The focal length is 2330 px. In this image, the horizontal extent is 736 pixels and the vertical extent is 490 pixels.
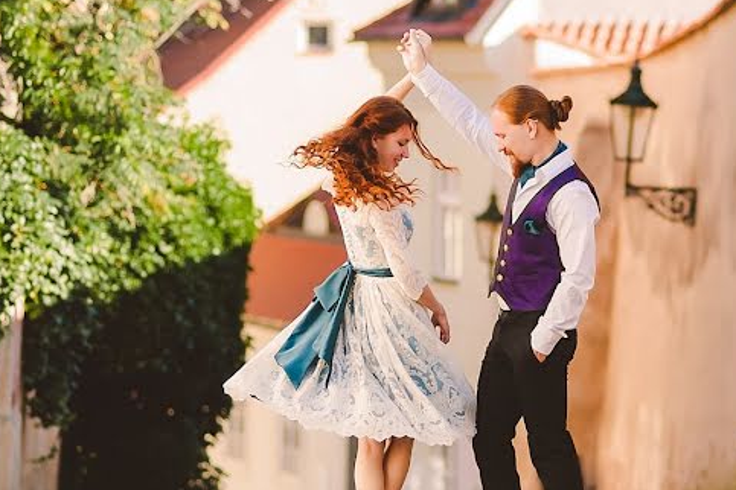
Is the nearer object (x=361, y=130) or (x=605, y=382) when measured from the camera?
(x=361, y=130)

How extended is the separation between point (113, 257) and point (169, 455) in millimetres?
3009

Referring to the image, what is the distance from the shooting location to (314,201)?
39.4 m

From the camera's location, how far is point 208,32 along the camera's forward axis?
41.9 meters

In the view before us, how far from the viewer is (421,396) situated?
845cm

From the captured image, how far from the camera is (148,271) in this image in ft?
58.1

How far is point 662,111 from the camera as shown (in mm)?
19415

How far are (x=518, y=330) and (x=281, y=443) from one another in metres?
28.2

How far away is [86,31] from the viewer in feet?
53.5

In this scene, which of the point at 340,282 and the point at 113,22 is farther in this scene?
the point at 113,22

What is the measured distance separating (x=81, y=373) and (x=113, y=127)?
10.1 ft

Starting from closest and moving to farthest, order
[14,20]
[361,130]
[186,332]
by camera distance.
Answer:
1. [361,130]
2. [14,20]
3. [186,332]

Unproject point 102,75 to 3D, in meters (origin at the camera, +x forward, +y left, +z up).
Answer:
(16.05, 1.82, 1.17)

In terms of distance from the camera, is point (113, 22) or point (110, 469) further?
point (110, 469)

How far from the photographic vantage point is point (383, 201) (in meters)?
8.39

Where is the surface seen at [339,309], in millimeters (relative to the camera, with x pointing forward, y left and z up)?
(8641, 107, -240)

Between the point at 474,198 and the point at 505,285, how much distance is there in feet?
65.9

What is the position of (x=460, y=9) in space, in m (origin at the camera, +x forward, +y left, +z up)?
(29.41, -1.17, 2.97)

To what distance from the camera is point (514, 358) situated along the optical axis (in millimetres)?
8199

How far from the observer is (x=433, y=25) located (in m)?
29.0

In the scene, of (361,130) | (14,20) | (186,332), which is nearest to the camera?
(361,130)

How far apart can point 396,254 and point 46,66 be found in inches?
310

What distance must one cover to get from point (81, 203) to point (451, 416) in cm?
837
